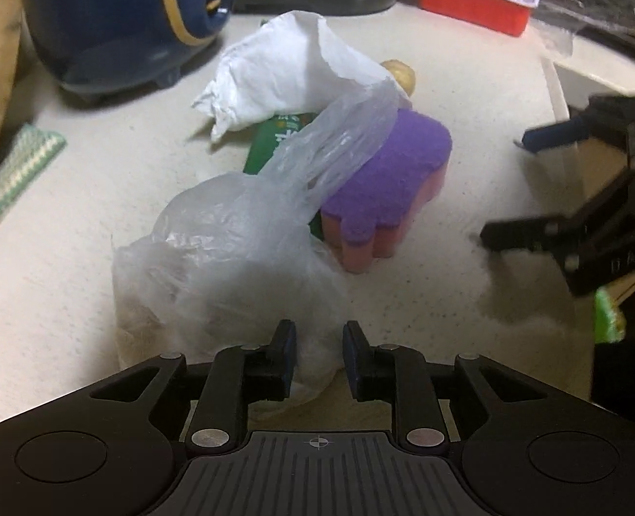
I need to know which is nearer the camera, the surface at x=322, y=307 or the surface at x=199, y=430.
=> the surface at x=199, y=430
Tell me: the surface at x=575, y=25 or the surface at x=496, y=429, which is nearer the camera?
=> the surface at x=496, y=429
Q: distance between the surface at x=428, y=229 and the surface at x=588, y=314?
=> approx. 11.1 cm
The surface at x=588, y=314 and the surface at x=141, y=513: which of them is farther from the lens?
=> the surface at x=588, y=314
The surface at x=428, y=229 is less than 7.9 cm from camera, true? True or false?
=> false
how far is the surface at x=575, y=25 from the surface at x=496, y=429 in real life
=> approx. 59.2 cm
